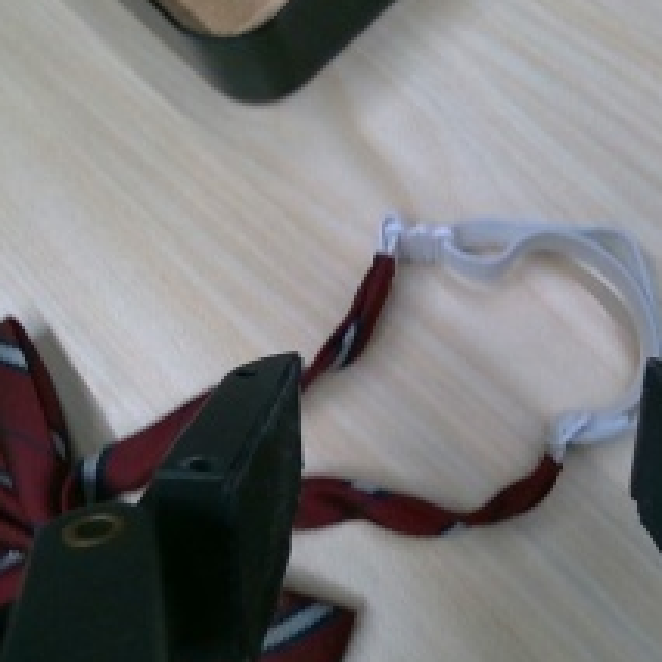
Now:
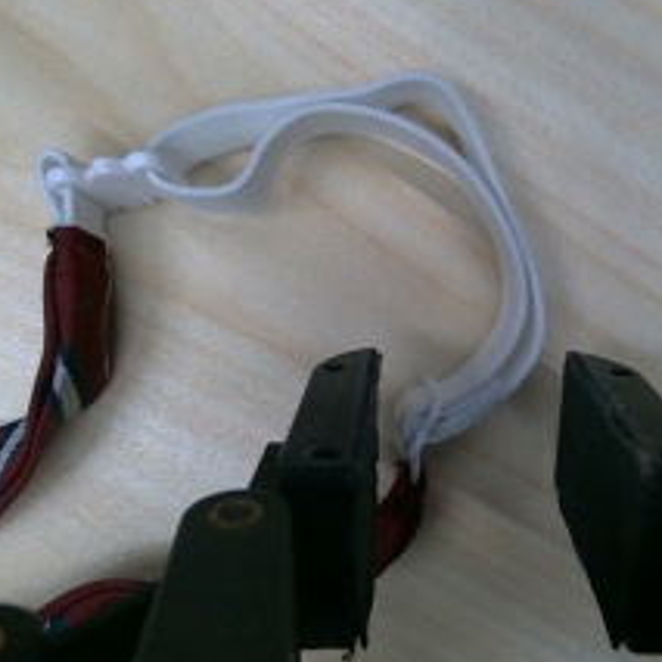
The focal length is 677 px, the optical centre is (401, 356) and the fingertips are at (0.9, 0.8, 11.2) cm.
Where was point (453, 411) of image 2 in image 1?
[592, 427]
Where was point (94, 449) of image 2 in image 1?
[335, 397]
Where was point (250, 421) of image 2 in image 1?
[444, 406]
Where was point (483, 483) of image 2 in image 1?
[588, 485]
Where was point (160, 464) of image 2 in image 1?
[375, 418]
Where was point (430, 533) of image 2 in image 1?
[546, 510]
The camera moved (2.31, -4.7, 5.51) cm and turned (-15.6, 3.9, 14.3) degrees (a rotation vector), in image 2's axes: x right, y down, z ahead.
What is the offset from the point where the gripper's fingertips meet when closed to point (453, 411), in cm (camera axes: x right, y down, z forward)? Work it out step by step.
Same point in image 1: (592, 427)
Lens distortion: small
With the camera's turn undone = (592, 427) rotated by (15.6, -3.9, -14.3) degrees = (535, 199)
Parallax in y = 199 - 411 = -212 px
Pixels from centre = 199 - 356 = -157 px
Depth = (focal length × move down - pixels from centre × move ahead) / parallax = (677 × (-4.7) - (-157) × 5.51) / (-212) = (-3181.9 - (-865.07)) / (-212) = -2316.83 / (-212) = 10.9 cm
Right of the camera = (x - centre x) × depth / focal length = (453 - 401) × 10.9 / 677 = 0.8 cm
Down from the camera = (y - centre y) × depth / focal length = (411 - 356) × 10.9 / 677 = 0.9 cm
From the fingertips = (right, down, depth) - fingertips = (0.8, 0.9, 10.9) - (0.9, 0.8, 11.2) = (-0.1, 0.1, -0.3) cm
If I closed now, would that point be between the fingertips? yes
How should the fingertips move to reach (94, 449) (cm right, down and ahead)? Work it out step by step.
Same point in image 1: (335, 397)
Lens distortion: small
With the camera's turn undone = (335, 397) rotated by (15.6, -3.9, -14.3) degrees = (276, 233)
Parallax in y = 233 - 449 = -216 px
Pixels from centre = 233 - 356 = -123 px
Depth = (focal length × move down - pixels from centre × move ahead) / parallax = (677 × (-4.7) - (-123) × 5.51) / (-216) = (-3181.9 - (-677.73)) / (-216) = -2504.17 / (-216) = 11.6 cm
Right of the camera = (x - centre x) × depth / focal length = (94 - 401) × 11.6 / 677 = -5.3 cm
Down from the camera = (y - centre y) × depth / focal length = (449 - 356) × 11.6 / 677 = 1.6 cm
From the fingertips = (right, down, depth) - fingertips = (-5.3, 1.6, 11.6) - (0.9, 0.8, 11.2) = (-6.2, 0.8, 0.4) cm
If I closed now, would that point be between the fingertips? no
